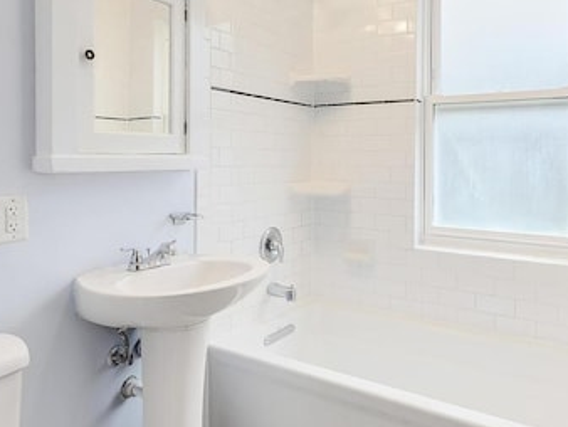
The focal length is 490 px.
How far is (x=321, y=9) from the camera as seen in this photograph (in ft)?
8.69

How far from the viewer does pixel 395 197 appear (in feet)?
8.31

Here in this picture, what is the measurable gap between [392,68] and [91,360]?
189cm

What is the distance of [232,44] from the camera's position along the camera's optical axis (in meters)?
2.14

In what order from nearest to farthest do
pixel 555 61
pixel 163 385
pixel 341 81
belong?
pixel 163 385 < pixel 555 61 < pixel 341 81

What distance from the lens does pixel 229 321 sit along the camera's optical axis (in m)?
2.27

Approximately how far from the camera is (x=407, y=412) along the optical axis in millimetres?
1636

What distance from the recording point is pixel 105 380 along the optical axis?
5.59 feet

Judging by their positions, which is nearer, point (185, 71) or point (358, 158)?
point (185, 71)

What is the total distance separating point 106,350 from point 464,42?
2.12 meters

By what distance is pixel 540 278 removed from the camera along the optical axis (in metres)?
2.21

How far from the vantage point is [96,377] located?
1.67m

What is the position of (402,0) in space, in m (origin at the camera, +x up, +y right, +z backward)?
(1.09, 0.60, -2.40)

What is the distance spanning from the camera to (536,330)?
2.25 metres

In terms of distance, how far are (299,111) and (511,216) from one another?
1.17 m

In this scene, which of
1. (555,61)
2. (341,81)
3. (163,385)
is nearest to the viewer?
(163,385)

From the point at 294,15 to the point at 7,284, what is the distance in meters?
1.89

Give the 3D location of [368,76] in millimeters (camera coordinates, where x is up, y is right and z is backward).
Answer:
(735, 449, -2538)

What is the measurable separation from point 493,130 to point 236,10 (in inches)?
53.3

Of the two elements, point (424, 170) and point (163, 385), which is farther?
point (424, 170)

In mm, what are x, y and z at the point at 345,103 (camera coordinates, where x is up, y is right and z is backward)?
(611, 333, -2624)

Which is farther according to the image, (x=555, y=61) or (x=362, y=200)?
(x=362, y=200)

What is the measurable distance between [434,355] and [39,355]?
172 cm
